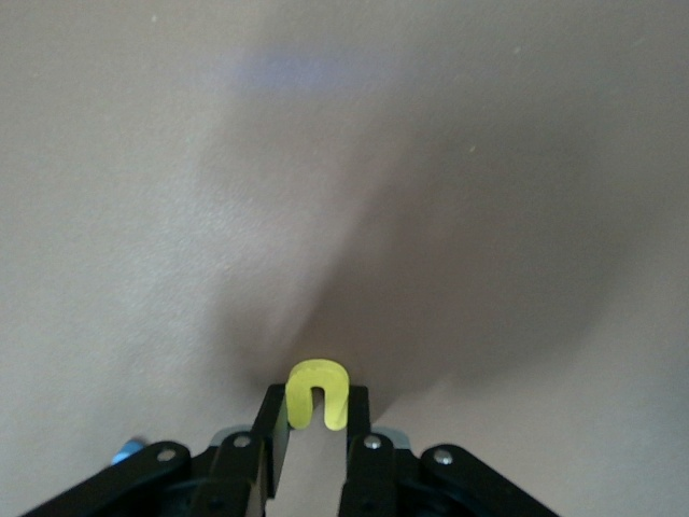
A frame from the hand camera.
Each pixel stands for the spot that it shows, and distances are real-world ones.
Prompt: What's the length of the vector from the point at (642, 169) to the point at (95, 267)? A rough figure will do. Don't use digits.
Response: twenty centimetres

Prompt: How far off is the point at (638, 139) from the point at (435, 221)? A rough figure will do. Don't use digits.
Response: eight centimetres

Prompt: Guess how far the point at (642, 169) is from the lens. A rough figure will do. Don't use digits.
Response: fifteen centimetres

Prompt: Camera-to-point at (382, 228) range? A rough figure will do. Don't use digits.
Response: fifteen centimetres

Prompt: distance from camera to the point at (600, 273)? A rough figure will do. Don't use digits.
Response: fifteen centimetres

Prompt: The point at (638, 139) is how far from the camera? A rough figure will do. Don't use digits.
Response: fourteen centimetres

